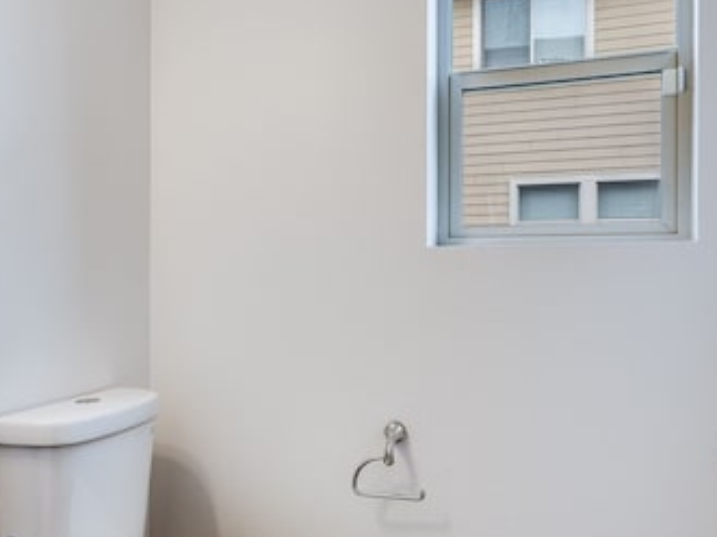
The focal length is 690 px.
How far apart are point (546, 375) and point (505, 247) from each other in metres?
0.31

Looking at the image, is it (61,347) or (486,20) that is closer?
(61,347)

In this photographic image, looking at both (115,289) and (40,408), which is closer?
(40,408)

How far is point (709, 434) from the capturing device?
1555mm

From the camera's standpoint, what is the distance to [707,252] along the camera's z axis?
1556mm

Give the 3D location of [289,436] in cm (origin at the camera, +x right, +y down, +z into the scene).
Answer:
(-19, 45, 183)

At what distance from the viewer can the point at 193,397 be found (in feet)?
6.29

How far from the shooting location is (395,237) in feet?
5.75

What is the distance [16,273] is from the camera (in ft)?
4.76

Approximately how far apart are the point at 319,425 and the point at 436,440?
31 cm

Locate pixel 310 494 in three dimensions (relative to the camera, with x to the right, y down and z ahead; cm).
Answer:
(-13, 60, 181)

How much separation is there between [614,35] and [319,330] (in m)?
1.02

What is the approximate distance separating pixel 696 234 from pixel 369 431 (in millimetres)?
867

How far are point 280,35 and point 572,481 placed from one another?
133 cm

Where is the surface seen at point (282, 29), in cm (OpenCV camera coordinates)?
(-21, -64, 185)

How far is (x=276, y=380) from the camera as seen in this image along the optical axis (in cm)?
184

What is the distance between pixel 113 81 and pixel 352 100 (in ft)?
2.10

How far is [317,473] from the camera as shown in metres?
1.80

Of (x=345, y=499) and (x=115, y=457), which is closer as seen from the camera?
(x=115, y=457)

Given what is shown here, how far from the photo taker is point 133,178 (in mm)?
1872

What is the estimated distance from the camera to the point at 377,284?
176cm
